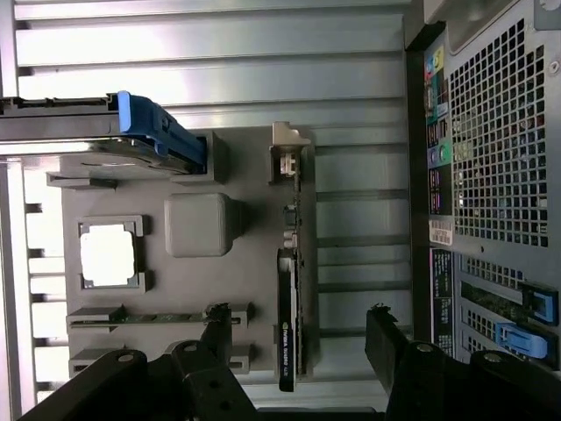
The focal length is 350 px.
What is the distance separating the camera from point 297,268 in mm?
222

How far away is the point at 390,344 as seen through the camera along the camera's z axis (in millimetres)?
115

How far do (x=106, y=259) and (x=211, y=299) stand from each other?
9.2 cm

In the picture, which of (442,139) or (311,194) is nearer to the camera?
(442,139)

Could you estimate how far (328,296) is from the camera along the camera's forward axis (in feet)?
0.991

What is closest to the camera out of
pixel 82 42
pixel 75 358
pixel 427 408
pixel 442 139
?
pixel 427 408

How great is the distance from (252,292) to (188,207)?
16.1 cm

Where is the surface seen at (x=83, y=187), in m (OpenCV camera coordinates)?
(-0.156, -0.022, 0.272)

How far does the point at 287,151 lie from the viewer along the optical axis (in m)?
0.201

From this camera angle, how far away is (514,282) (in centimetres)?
18.4

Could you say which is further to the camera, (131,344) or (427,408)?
(131,344)

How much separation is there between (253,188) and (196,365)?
213mm

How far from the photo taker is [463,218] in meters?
0.229

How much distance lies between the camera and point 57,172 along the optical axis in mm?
249

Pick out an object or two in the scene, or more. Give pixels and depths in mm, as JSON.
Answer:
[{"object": "gpu", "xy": [287, 338], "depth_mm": 222}, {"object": "ribbed table", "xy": [219, 61], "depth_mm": 299}, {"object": "fixture", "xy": [241, 289], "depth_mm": 298}]

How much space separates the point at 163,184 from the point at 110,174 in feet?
0.194

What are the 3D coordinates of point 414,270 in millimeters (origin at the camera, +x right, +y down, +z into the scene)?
(112, 46, 285)

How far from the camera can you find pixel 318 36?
0.970ft
